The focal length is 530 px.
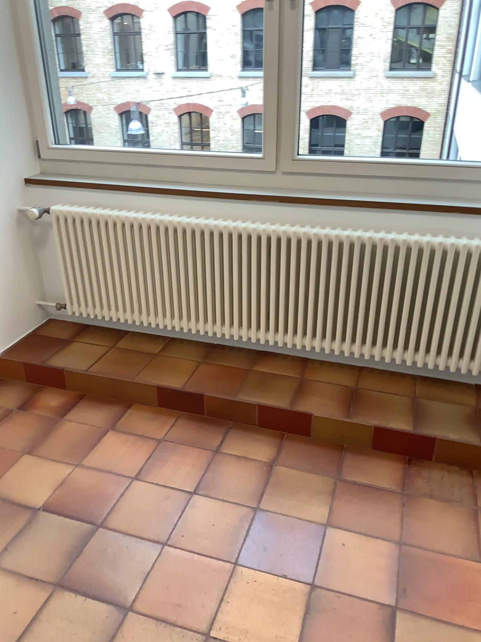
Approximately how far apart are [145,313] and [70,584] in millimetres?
1415

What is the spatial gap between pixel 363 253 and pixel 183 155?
1.02 meters

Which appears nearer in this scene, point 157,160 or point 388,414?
point 388,414

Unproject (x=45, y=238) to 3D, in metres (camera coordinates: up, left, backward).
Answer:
(0.41, 1.06, -2.88)

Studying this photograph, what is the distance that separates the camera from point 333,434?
225cm

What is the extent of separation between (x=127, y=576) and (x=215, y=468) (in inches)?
22.1

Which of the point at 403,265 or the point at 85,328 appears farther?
the point at 85,328

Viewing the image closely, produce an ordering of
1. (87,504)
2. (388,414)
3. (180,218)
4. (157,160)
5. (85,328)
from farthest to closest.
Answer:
(85,328) > (157,160) > (180,218) > (388,414) > (87,504)

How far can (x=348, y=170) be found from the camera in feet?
7.79

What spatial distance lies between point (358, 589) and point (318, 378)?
1.03 m

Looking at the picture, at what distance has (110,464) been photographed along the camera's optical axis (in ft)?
7.06

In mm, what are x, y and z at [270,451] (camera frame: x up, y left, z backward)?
(-575, -130, -2223)

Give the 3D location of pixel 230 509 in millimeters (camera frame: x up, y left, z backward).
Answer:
(-709, 33, -1933)

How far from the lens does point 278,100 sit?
7.56ft

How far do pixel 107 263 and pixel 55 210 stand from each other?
1.25 feet

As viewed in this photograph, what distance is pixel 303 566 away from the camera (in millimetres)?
1705

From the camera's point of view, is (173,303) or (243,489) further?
(173,303)

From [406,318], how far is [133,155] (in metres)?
1.57

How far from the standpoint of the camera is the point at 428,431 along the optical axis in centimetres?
214

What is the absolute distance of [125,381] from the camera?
253cm

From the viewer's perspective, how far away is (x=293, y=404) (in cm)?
233

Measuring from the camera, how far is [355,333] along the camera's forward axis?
2.48 metres

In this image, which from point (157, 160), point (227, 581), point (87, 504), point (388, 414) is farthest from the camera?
point (157, 160)
